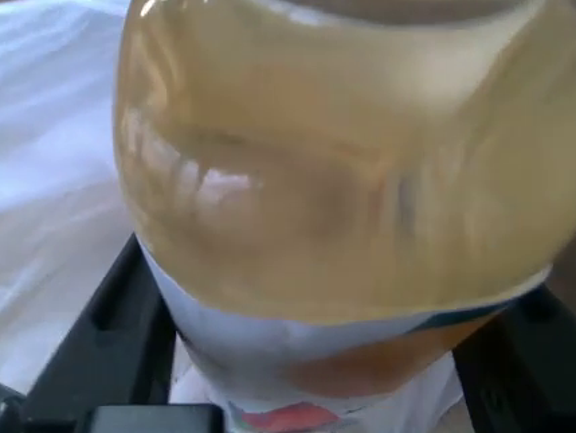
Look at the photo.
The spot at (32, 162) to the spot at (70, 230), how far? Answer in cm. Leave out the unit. 4.1
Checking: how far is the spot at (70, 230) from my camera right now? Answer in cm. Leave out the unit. 22.3
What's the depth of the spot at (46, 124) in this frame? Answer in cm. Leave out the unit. 19.4
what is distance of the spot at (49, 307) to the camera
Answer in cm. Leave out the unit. 20.4
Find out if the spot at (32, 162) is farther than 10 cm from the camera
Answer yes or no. Yes
